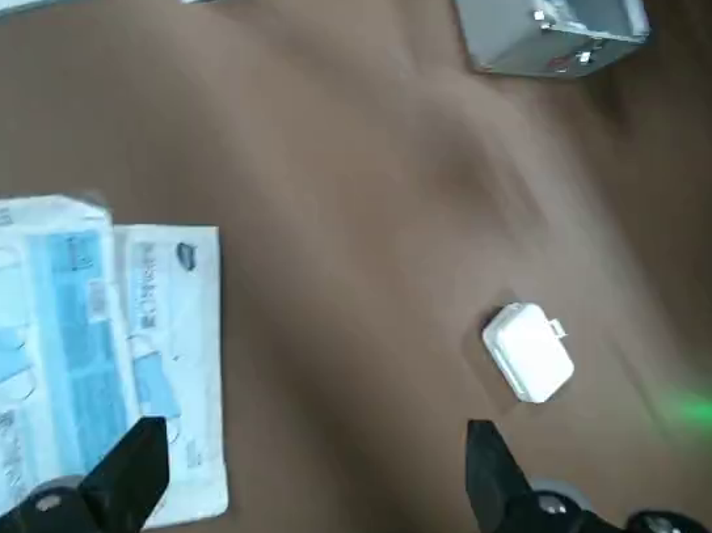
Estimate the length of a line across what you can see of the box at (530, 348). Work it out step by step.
True size ≈ 11.5 cm
Edge pixels: (503, 308), (558, 390)
Size in the image = √((558 - 503)² + (390 - 308)²) = 99 px
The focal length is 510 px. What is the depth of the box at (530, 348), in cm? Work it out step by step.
Distance = focal length × true size / size in the image = 510 × 11.5 / 99 = 59.2 cm
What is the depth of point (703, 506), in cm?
78.6
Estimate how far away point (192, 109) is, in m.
0.486
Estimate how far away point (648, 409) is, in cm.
76.3
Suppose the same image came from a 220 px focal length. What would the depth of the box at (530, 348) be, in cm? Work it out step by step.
Distance = focal length × true size / size in the image = 220 × 11.5 / 99 = 25.6 cm
